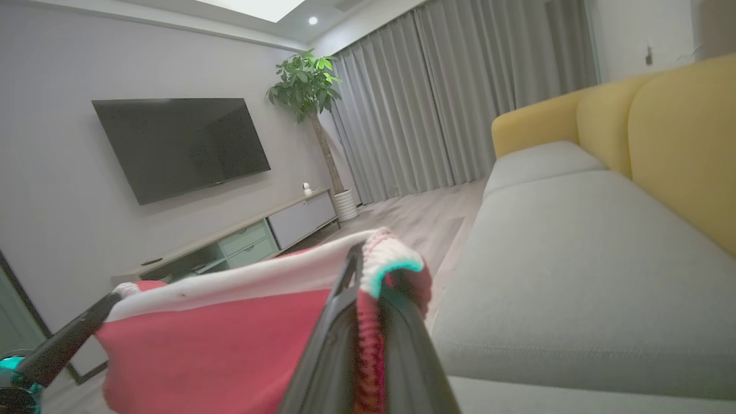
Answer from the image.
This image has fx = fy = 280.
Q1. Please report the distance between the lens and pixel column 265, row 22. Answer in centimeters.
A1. About 299.4 cm.

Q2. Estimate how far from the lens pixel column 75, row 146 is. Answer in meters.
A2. Estimated at 1.717 m.

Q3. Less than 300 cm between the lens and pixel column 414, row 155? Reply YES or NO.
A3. NO

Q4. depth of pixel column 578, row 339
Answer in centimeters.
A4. 44.3 cm, roughly.

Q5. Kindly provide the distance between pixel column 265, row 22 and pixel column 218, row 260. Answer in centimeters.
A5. Looks like 262.5 cm.

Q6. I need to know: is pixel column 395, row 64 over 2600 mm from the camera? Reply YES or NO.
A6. YES

